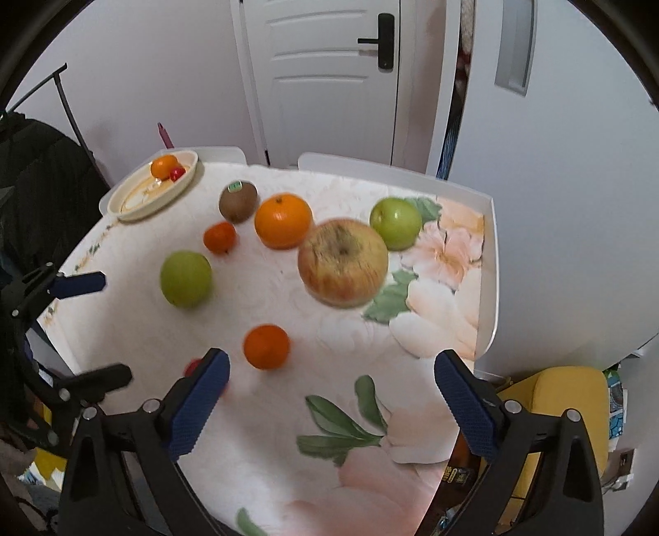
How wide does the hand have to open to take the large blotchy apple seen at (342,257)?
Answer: Roughly 0.068 m.
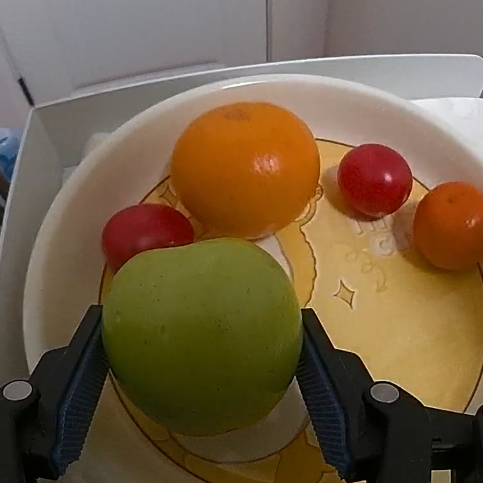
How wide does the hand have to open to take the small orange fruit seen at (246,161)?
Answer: Roughly 0.053 m.
